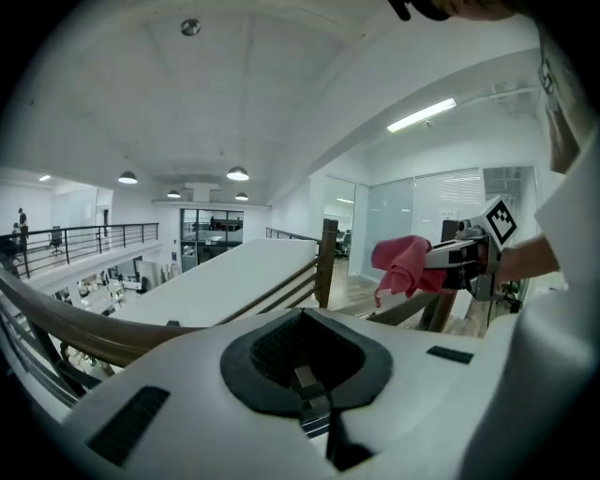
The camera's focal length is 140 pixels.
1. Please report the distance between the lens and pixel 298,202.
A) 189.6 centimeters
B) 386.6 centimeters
B
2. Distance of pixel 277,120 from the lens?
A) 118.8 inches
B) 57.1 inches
A
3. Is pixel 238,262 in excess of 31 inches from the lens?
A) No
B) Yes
B
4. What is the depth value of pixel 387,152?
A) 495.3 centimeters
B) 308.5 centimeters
B
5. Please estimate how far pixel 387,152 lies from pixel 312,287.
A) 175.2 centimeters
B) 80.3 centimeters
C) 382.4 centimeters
C
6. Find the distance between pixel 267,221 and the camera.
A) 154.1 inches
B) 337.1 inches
B
